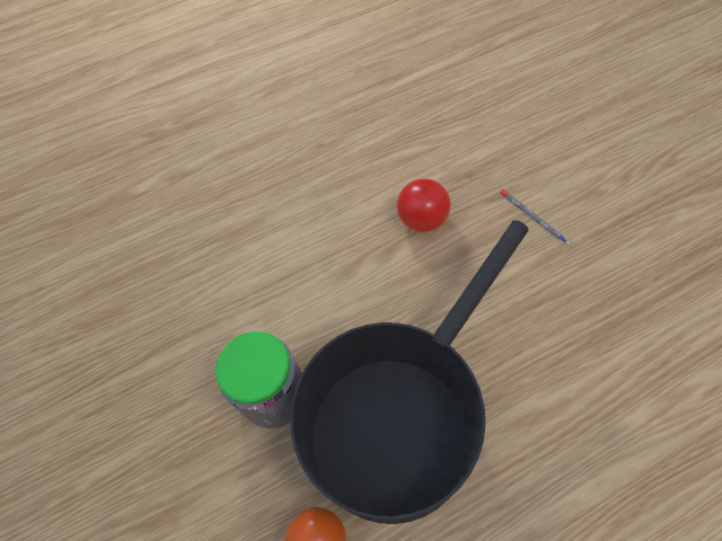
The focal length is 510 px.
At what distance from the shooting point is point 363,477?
599 mm

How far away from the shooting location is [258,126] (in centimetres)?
90.4

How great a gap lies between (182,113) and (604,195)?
2.415ft

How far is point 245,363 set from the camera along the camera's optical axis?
0.562m

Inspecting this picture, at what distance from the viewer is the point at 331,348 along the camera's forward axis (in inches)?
22.66

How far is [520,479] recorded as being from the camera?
588mm

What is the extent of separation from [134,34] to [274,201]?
0.565 metres

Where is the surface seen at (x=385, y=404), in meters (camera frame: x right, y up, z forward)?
(0.030, -0.167, 0.639)

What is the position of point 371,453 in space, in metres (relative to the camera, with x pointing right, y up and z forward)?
(0.013, -0.219, 0.611)

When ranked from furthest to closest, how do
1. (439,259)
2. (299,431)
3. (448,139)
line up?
(448,139) → (439,259) → (299,431)

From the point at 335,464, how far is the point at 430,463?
0.112 metres

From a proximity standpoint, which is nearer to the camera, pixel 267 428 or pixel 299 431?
pixel 299 431

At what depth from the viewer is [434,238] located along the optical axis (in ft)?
2.494

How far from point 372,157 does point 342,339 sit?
0.383 m

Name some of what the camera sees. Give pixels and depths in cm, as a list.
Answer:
- pen (533, 215): 75.8 cm
- pot (395, 410): 63.4 cm
- jar (258, 378): 55.2 cm

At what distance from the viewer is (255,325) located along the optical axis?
71.2 centimetres

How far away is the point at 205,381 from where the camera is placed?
67.6 cm

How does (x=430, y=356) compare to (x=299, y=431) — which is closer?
(x=299, y=431)
